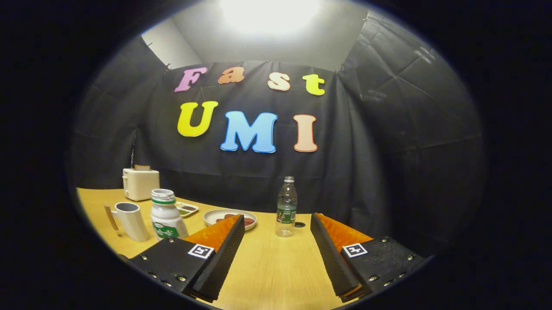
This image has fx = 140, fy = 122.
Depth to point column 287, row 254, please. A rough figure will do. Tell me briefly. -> Depth: 0.28 meters.
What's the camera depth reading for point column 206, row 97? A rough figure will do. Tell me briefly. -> 0.83 meters or so.
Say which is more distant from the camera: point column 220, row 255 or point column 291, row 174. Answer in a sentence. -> The more distant is point column 291, row 174.
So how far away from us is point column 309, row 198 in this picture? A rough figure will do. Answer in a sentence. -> The camera is 0.82 meters from point column 309, row 198.
